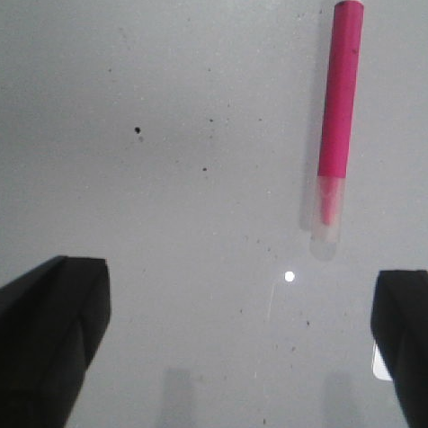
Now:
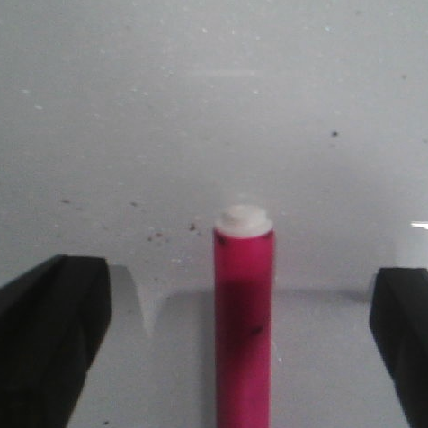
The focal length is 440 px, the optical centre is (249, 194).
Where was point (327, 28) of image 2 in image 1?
out of view
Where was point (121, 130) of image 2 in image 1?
out of view
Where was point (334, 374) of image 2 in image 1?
[378, 107]
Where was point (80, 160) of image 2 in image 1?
out of view
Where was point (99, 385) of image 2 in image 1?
[249, 105]
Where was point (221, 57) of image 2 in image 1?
out of view
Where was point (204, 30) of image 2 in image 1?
out of view
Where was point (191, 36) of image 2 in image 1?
out of view
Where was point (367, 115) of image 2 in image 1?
out of view
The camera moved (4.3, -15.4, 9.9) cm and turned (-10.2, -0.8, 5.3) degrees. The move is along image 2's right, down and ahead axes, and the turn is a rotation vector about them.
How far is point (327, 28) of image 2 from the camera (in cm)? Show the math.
In image 1: out of view, so can't triangulate
Depth ≈ 11.8 cm
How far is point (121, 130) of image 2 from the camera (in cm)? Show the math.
In image 1: out of view, so can't triangulate
Depth ≈ 12.4 cm
